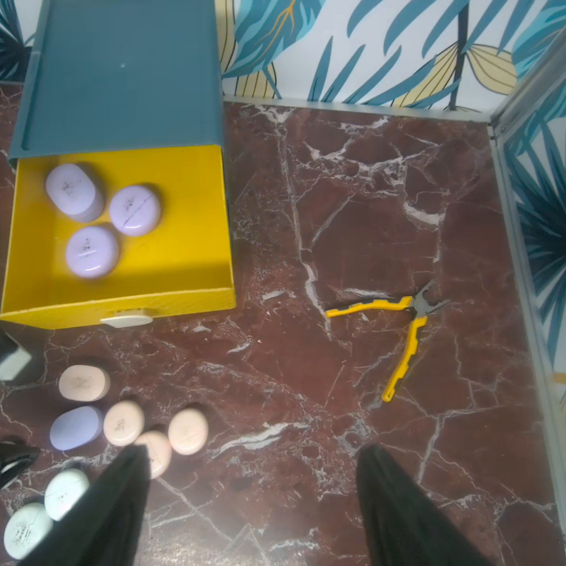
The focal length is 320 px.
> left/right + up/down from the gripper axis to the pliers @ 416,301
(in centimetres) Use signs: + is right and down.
(23.3, 14.0)
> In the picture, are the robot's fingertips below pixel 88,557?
no
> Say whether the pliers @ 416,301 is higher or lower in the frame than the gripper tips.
higher
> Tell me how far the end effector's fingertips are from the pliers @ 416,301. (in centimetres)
42.7
